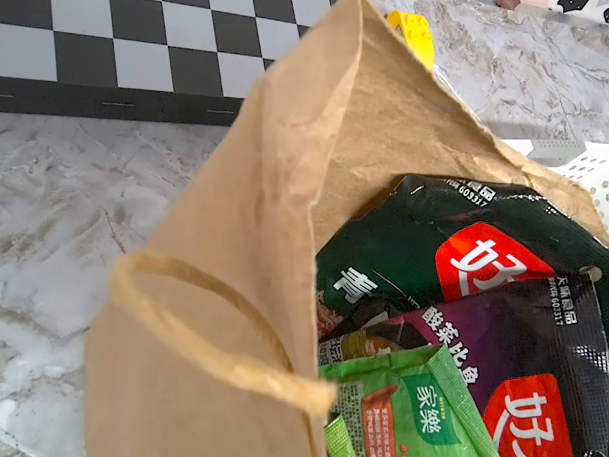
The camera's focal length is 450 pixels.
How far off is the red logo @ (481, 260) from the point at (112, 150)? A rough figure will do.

Roughly 30 centimetres in a straight line.

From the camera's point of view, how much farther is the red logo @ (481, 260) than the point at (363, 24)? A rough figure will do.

By about 9 centimetres.

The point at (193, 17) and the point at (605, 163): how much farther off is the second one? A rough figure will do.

The point at (605, 163) is 9 centimetres farther back.

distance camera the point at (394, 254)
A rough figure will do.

Estimated at 22 centimetres.

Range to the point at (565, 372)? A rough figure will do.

Around 18 centimetres.

